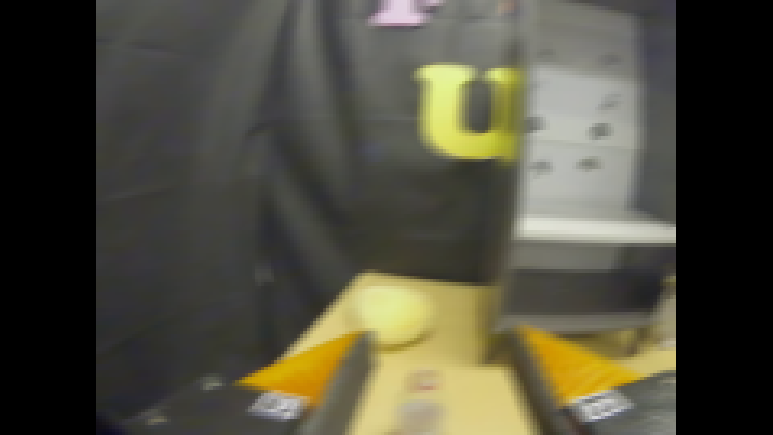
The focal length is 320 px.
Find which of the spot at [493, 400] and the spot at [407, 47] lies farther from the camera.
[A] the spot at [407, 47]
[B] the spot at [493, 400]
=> A
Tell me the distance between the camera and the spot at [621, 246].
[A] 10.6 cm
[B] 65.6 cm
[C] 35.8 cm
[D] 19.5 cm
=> B
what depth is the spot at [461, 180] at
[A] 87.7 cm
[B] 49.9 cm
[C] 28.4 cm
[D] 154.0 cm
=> A
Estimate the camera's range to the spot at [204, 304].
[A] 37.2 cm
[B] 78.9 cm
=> B
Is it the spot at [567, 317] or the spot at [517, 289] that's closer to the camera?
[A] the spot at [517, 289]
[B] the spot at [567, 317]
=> B
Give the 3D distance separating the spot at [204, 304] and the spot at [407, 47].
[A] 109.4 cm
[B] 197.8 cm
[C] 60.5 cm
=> A
